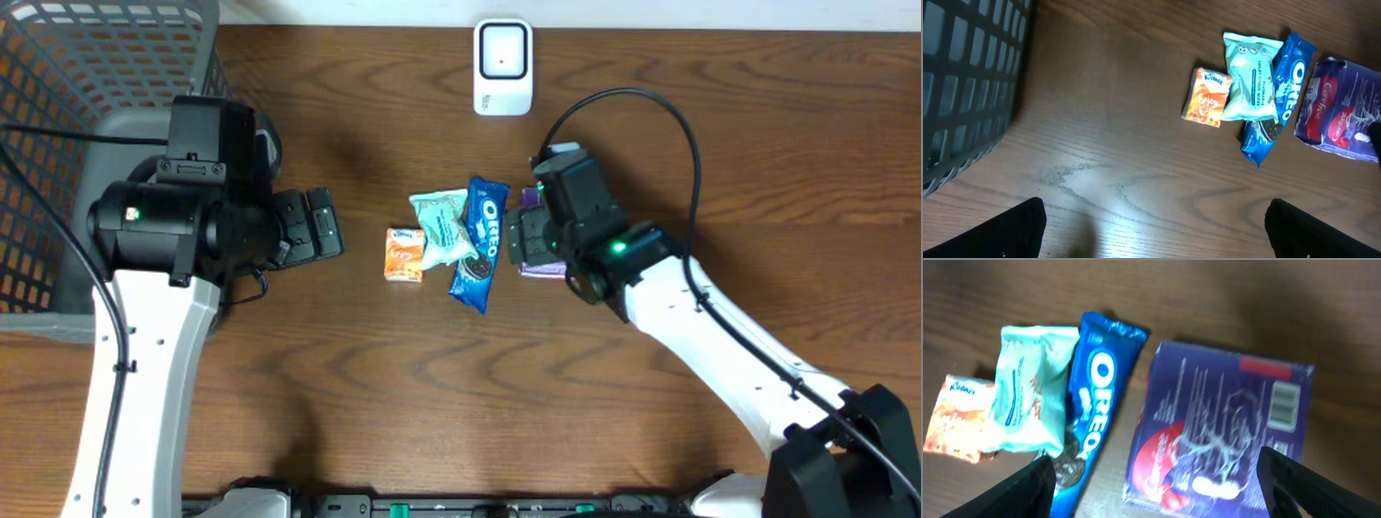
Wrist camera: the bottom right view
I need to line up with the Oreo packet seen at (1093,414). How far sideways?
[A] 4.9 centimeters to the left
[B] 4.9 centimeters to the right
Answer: [A] 4.9 centimeters to the left
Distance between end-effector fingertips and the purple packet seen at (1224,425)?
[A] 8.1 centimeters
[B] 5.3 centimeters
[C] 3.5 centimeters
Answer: [A] 8.1 centimeters
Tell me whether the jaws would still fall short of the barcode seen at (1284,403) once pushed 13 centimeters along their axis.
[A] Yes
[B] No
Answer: [B] No
